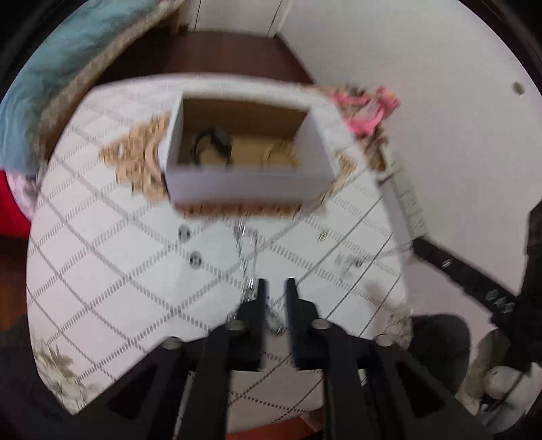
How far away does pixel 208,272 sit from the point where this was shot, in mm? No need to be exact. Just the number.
208

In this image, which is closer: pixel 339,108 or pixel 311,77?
pixel 339,108

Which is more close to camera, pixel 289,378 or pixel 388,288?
pixel 289,378

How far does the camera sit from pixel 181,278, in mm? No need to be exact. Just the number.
196

